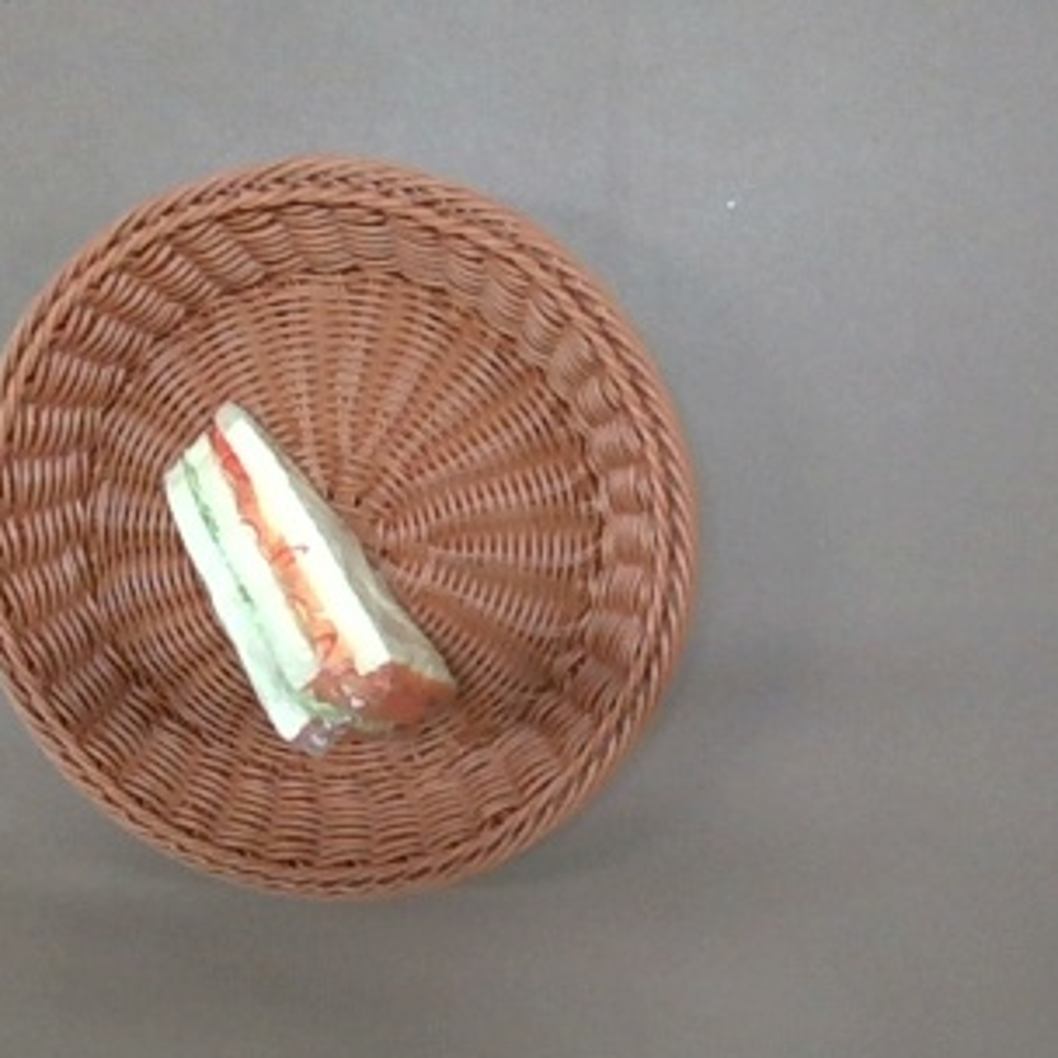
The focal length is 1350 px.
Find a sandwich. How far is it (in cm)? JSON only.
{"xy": [304, 586], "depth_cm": 49.8}
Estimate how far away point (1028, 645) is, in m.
0.593
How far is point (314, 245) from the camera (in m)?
0.532
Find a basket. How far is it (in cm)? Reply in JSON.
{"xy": [81, 395], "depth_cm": 55.1}
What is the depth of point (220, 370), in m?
0.561
